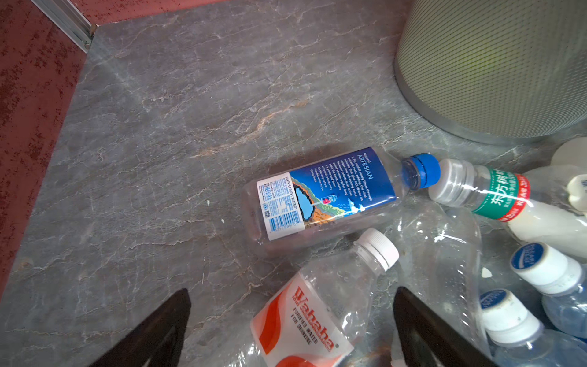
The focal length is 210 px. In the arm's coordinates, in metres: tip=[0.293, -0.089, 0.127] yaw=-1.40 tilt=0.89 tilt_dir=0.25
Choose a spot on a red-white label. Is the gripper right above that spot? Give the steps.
Red-white label: pixel (296, 333)
Where the gripper would land: (297, 294)
Offset right in the image ≈ -0.001 m
Offset up in the image ≈ -0.021 m
Image right, in the arm's axes = (cos(yaw), sin(yaw)) = (cos(-1.40), sin(-1.40)) = (0.170, -0.985)
Image up, in the arm's axes = (-sin(yaw), cos(yaw)) = (0.985, 0.170)
Move = offset right * image right + offset up * image up = -0.001 * (0.170, -0.985) + (-0.021) * (0.985, 0.170) = (-0.021, -0.003) m
Target = tip + move = (0.293, -0.089) + (-0.021, -0.003) = (0.272, -0.092) m
Length of the move = sqrt((-0.021)^2 + (-0.003)^2) = 0.021 m
Lined up (within 0.02 m)? 0.021 >= 0.02, so no
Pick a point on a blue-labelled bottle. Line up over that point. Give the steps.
Blue-labelled bottle: pixel (530, 346)
Where the gripper would land: (297, 294)
Offset right in the image ≈ 0.156 m
Offset up in the image ≈ -0.030 m
Image right, in the arm's axes = (cos(yaw), sin(yaw)) = (cos(-1.40), sin(-1.40)) = (0.170, -0.985)
Image up, in the arm's axes = (-sin(yaw), cos(yaw)) = (0.985, 0.170)
Move = offset right * image right + offset up * image up = 0.156 * (0.170, -0.985) + (-0.030) * (0.985, 0.170) = (-0.003, -0.159) m
Target = tip + move = (0.293, -0.089) + (-0.003, -0.159) = (0.290, -0.248) m
Length of the move = sqrt((-0.003)^2 + (-0.159)^2) = 0.159 m
Lined up to begin with (within 0.02 m)? 0.159 >= 0.02, so no
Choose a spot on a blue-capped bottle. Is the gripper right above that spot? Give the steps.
Blue-capped bottle: pixel (310, 204)
Where the gripper would land: (297, 294)
Offset right in the image ≈ 0.012 m
Offset up in the image ≈ 0.060 m
Image right, in the arm's axes = (cos(yaw), sin(yaw)) = (cos(-1.40), sin(-1.40)) = (0.170, -0.985)
Image up, in the arm's axes = (-sin(yaw), cos(yaw)) = (0.985, 0.170)
Move = offset right * image right + offset up * image up = 0.012 * (0.170, -0.985) + 0.060 * (0.985, 0.170) = (0.061, -0.002) m
Target = tip + move = (0.293, -0.089) + (0.061, -0.002) = (0.354, -0.091) m
Length of the move = sqrt(0.061^2 + (-0.002)^2) = 0.061 m
Lined up (within 0.02 m)? 0.061 >= 0.02, so no
